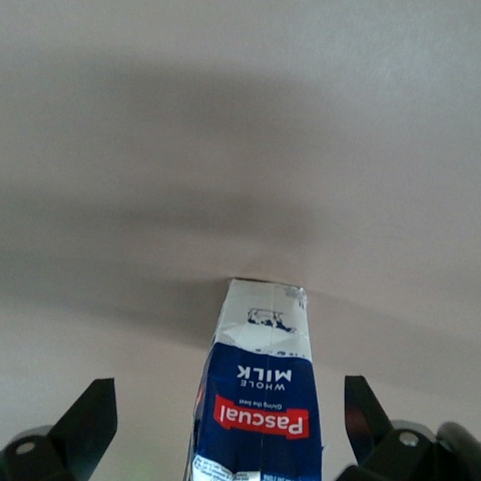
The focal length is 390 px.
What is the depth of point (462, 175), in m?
0.32
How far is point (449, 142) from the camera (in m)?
0.31
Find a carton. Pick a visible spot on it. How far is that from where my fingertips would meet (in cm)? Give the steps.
Where the fingertips would meet: at (230, 383), depth ≈ 16.4 cm
Carton: at (257, 423), depth ≈ 22.0 cm
Forward = object depth - fingertip depth = 22.0 - 16.4 = 5.6 cm
Right of the fingertips ≈ 1.1 cm
Down from the fingertips ≈ 4.4 cm
Total distance = sqrt(forward^2 + right^2 + down^2) = sqrt(5.6^2 + 1.1^2 + 4.4^2) = 7.2 cm
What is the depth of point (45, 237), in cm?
37.8
